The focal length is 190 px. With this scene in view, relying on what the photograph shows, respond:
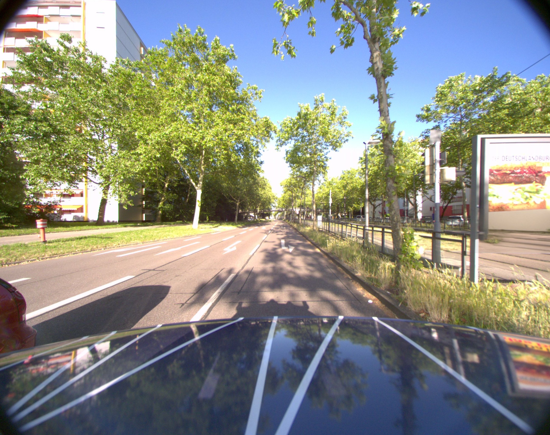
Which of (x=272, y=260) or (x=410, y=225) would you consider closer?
(x=272, y=260)

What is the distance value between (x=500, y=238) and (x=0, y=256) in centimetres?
1543

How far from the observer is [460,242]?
11.7ft

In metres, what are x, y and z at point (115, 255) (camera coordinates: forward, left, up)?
(9.50, 7.91, -1.78)

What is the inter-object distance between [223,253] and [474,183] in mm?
9062

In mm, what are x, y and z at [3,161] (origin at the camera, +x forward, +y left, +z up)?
(13787, 19441, 4115)

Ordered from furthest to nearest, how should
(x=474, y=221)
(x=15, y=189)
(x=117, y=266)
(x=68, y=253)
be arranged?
(x=15, y=189) → (x=68, y=253) → (x=117, y=266) → (x=474, y=221)

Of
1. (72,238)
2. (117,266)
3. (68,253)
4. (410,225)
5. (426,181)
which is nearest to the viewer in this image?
(426,181)

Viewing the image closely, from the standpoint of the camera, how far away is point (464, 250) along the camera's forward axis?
350 centimetres

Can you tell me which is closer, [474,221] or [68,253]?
[474,221]

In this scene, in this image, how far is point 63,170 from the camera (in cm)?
1495

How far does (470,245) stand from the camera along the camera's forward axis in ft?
11.0

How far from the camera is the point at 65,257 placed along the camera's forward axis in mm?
8887

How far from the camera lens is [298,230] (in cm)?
2075

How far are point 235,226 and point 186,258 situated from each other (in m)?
23.4

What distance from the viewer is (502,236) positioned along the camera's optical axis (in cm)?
318

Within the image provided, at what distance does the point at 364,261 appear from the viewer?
6.70 meters

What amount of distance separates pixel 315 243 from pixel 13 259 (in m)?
13.0

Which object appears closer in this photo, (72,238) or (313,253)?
(313,253)

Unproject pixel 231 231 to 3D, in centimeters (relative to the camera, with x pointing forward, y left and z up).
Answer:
(2507, 575, -150)

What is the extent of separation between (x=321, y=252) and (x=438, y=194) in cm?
440

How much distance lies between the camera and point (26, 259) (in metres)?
7.85

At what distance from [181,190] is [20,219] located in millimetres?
24211
